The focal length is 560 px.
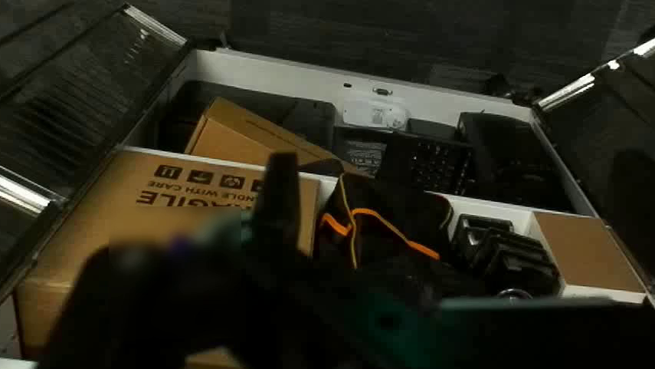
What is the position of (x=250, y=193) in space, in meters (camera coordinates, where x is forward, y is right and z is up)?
(0.884, -0.118, -0.013)

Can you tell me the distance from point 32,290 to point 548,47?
1.301 m

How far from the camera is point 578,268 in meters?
0.848

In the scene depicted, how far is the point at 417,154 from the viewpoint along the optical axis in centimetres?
116.5

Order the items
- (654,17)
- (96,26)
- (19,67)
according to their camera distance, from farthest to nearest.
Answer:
1. (654,17)
2. (96,26)
3. (19,67)

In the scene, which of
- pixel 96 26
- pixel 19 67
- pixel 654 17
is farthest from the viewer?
pixel 654 17

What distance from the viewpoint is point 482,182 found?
109.4cm

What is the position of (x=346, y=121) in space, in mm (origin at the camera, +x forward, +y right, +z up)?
(1345, 48, 152)

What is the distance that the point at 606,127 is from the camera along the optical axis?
3.661 feet

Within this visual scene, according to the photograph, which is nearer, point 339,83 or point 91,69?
point 91,69

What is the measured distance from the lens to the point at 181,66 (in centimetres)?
121.1

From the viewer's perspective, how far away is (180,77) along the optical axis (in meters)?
1.239

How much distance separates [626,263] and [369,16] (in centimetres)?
88.5

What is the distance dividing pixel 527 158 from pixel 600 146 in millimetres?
144

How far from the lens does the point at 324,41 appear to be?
1.489m

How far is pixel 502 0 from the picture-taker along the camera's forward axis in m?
1.390

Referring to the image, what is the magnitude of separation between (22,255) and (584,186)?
0.910m

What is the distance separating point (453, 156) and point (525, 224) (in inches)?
10.35

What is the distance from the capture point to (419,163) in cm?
116.7

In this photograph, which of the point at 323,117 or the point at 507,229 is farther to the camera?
the point at 323,117

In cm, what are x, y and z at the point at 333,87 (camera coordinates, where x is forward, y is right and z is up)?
(133.4, 1.6, 23.2)

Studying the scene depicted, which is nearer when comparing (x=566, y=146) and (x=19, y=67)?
(x=19, y=67)

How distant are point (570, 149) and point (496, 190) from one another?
0.704ft
